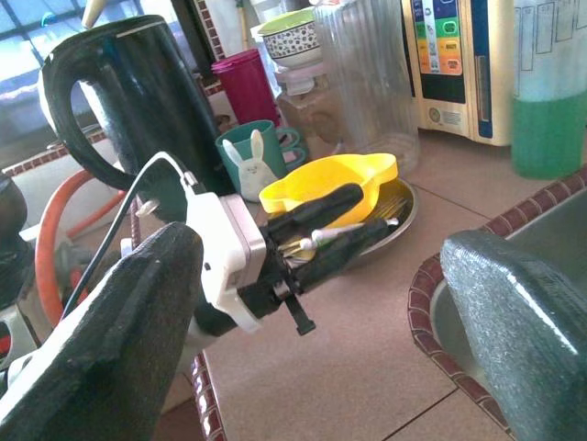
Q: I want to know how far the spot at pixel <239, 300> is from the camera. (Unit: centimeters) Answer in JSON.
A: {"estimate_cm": 21.7}
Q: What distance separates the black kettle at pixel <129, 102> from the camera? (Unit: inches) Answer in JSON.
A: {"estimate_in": 18.3}
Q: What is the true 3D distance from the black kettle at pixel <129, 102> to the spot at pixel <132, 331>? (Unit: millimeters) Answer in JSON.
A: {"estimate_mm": 472}
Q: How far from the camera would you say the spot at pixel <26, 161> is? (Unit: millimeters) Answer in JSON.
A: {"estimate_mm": 798}
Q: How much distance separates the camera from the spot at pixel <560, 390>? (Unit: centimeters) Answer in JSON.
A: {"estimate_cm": 6.1}
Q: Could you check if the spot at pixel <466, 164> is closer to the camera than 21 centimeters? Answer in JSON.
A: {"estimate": false}
